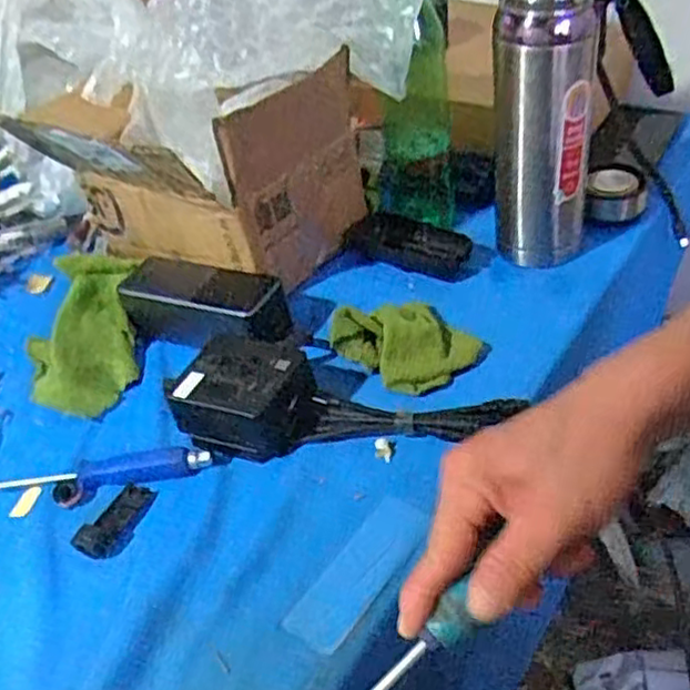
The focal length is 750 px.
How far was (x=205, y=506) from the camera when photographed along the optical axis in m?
0.513

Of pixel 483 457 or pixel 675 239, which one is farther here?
pixel 675 239

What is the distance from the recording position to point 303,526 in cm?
49.0

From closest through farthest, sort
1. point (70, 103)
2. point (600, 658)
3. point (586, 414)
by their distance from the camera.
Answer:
point (586, 414) → point (70, 103) → point (600, 658)

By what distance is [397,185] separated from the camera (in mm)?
739

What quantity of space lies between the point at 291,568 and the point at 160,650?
0.291ft

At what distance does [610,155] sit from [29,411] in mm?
682

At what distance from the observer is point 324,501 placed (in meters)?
0.504

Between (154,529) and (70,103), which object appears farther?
(70,103)

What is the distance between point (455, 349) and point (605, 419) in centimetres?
28.8

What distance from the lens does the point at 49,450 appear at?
1.896ft

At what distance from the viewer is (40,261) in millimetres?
814

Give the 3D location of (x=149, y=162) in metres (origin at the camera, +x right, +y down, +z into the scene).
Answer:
(-0.134, -0.123, 0.590)

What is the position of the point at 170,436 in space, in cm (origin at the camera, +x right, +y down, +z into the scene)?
(-12.1, 6.9, 55.1)

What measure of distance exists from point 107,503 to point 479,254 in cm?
37.9

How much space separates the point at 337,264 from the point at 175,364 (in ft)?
0.553

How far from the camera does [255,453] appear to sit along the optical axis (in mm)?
542

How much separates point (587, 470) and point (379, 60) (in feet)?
1.370

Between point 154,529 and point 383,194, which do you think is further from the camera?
point 383,194

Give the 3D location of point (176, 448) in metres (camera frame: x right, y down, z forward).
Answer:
(-0.115, 0.077, 0.542)

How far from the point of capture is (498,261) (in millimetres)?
686

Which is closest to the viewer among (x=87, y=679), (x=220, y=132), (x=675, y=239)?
(x=87, y=679)

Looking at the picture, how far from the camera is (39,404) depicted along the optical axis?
0.621 meters
